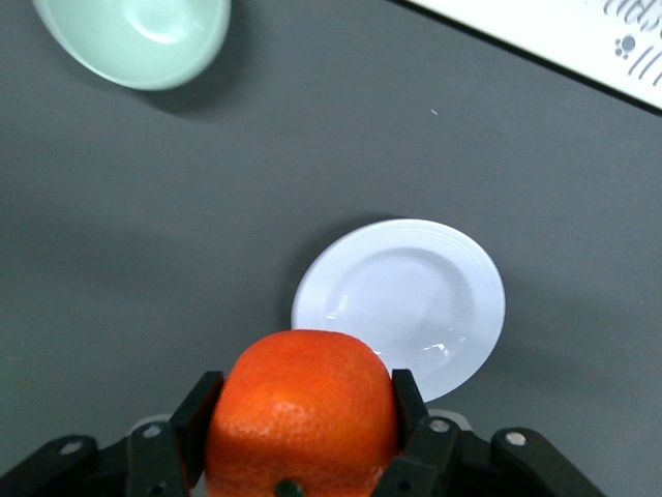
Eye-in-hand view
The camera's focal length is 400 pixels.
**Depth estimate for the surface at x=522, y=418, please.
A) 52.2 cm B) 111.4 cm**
A) 52.2 cm

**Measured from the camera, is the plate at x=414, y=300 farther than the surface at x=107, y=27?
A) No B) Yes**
B) Yes

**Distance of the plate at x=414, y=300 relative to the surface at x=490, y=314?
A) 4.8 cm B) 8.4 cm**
B) 8.4 cm

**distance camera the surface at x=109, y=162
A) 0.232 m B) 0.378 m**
B) 0.378 m

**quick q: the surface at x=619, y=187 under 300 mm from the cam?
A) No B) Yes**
A) No

